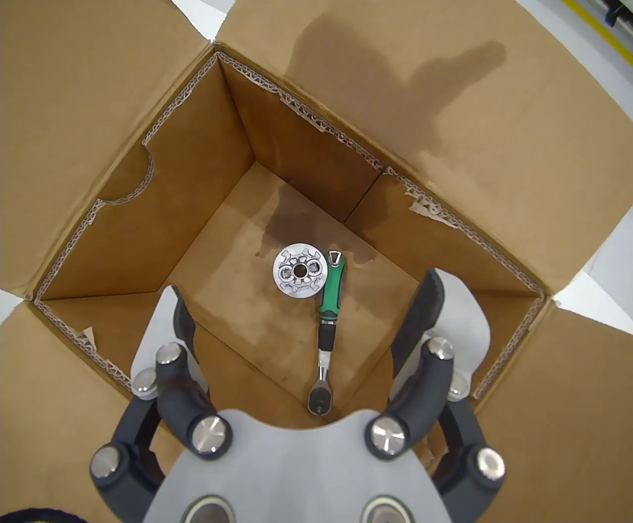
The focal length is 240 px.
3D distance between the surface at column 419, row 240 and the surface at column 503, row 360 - 0.109 m.
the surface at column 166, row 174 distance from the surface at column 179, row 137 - 0.034 m.
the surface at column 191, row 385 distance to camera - 0.073 m.
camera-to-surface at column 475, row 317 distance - 0.079 m.
